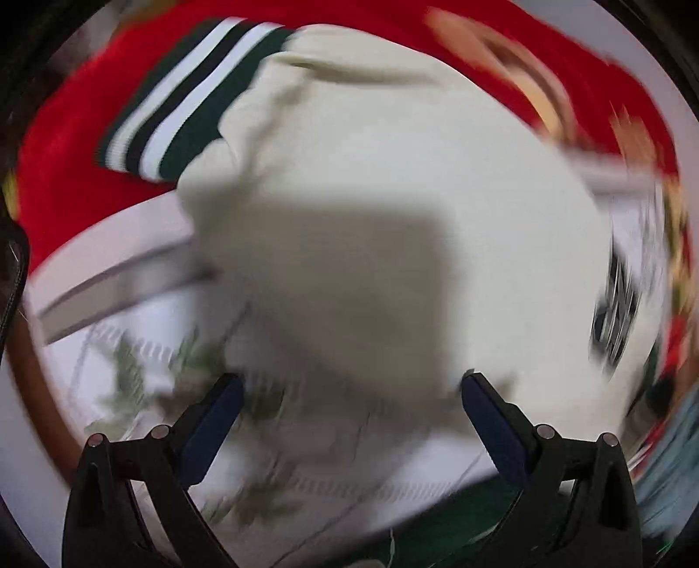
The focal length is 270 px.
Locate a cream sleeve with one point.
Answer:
[371,197]

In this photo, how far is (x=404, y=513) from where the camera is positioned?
11.3 cm
